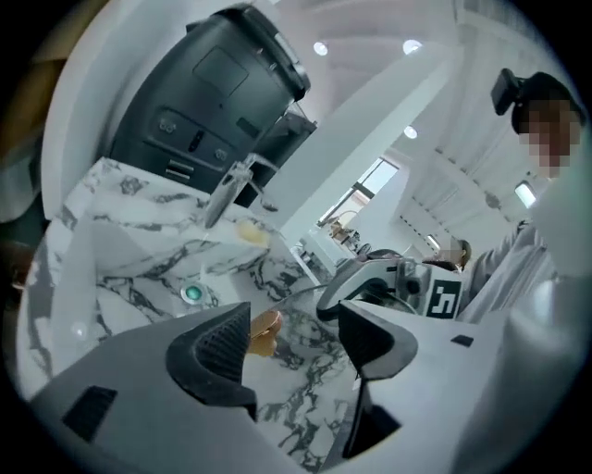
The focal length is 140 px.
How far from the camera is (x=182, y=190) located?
0.224 meters

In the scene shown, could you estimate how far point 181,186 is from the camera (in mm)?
227

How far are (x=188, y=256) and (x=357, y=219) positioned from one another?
225.14 inches

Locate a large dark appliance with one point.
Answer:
(217, 93)

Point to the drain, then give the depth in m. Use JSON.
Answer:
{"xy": [191, 293], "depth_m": 0.256}

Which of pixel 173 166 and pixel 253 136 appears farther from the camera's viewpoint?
pixel 253 136

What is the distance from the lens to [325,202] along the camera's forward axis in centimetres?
62.1

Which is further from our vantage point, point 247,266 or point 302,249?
point 302,249

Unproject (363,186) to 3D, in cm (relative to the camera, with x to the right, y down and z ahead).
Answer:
(303.0, -217.4, 564.3)

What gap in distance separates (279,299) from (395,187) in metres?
6.040

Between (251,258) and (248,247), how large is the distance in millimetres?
60

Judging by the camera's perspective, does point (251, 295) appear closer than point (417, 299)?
No

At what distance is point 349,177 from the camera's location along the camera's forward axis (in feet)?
1.909

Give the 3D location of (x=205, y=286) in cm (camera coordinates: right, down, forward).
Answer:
(-21.8, 12.5, 29.8)

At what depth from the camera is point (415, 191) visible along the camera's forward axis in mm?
2773

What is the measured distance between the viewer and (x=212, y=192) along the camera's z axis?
0.595 m

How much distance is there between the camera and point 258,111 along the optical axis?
45.3 cm

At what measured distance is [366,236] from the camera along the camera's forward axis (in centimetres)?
480.5

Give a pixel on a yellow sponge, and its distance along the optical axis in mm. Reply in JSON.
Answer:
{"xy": [251, 230], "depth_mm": 398}

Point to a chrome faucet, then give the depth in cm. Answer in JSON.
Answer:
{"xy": [226, 191], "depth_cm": 23.1}

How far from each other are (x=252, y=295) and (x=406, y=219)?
553.9cm
